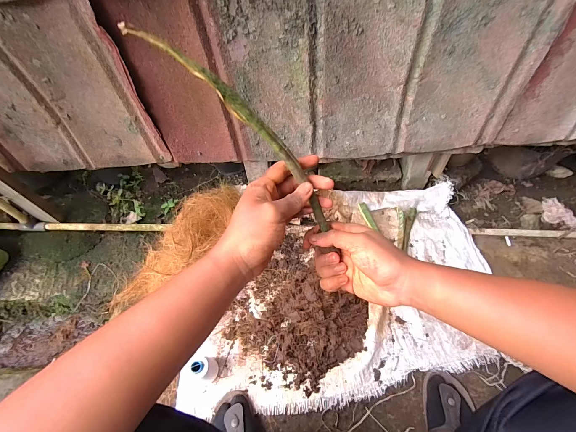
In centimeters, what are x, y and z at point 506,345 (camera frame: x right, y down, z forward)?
(19.6, 11.6, 24.6)

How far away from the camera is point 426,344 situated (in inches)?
26.78

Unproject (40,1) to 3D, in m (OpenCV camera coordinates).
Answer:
(-0.411, -0.356, 0.455)

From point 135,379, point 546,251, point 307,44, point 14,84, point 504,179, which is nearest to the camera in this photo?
point 135,379

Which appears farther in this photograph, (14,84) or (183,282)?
(14,84)

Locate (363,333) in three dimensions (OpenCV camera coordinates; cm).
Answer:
(19.2, 30.1, 70.0)

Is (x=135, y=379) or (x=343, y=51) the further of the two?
(x=343, y=51)

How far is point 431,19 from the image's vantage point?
19.01 inches

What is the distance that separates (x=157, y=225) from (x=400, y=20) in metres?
0.803

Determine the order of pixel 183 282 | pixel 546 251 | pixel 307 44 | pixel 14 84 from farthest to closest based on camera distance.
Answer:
1. pixel 546 251
2. pixel 14 84
3. pixel 307 44
4. pixel 183 282

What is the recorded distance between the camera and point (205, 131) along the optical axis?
2.218 ft

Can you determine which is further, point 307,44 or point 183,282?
point 307,44

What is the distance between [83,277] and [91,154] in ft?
1.256

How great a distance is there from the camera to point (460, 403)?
0.581m

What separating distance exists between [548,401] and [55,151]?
1.015m

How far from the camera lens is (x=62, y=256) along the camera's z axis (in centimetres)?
85.2

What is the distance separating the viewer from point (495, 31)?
49.9cm

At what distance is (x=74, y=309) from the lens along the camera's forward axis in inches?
31.81

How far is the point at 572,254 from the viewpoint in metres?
0.777

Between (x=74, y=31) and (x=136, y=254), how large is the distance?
1.924 ft

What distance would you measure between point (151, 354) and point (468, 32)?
69.0 cm

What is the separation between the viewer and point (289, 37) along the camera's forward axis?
1.654 ft

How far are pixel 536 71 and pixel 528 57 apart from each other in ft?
0.169
